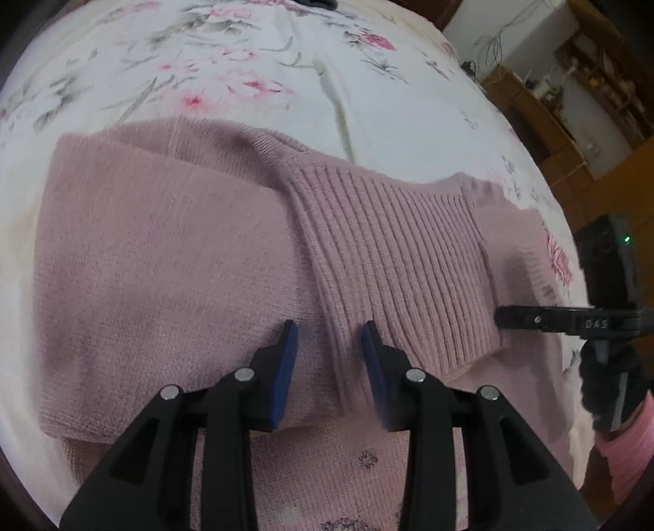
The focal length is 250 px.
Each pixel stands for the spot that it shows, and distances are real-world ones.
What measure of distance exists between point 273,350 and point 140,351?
0.06 metres

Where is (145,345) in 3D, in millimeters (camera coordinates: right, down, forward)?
(-76, 31, 80)

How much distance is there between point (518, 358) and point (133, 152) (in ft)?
1.07

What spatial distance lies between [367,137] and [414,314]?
16.4 cm

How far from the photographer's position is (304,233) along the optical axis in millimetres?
131

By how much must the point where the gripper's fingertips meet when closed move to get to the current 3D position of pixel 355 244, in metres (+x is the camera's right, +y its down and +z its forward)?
(0.015, -0.048, 0.007)

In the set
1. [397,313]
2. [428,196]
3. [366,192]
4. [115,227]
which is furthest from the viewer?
[428,196]

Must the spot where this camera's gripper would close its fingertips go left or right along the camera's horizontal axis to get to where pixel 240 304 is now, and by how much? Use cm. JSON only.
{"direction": "left", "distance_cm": 3.9}

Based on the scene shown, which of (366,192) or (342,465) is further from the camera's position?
(366,192)

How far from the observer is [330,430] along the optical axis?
10.0 centimetres

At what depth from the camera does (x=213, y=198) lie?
4.62 inches

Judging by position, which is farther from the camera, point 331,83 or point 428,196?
point 331,83

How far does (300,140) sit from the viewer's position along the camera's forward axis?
17.0 cm

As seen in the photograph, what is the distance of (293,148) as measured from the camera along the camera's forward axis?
0.14 m

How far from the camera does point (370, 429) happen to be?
0.11 meters

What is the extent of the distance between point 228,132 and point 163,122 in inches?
1.87

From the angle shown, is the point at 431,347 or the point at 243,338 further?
the point at 431,347

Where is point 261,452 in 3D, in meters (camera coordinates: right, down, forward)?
(-0.029, 0.080, 0.085)

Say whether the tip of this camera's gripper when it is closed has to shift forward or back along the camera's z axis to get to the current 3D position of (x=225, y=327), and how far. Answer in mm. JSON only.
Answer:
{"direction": "back", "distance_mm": 31}

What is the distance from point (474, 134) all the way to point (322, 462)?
0.45 m

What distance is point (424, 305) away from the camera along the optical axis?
14.3cm

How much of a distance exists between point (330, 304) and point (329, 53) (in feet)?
1.19

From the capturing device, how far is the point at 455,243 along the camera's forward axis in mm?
176

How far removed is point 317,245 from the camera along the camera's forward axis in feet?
0.42

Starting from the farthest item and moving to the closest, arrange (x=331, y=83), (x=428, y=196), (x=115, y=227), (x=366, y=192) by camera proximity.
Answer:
(x=331, y=83)
(x=428, y=196)
(x=366, y=192)
(x=115, y=227)

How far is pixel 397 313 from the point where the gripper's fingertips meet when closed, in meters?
0.04

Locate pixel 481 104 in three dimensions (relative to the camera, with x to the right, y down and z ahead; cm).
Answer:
(41.8, -45.1, 48.0)
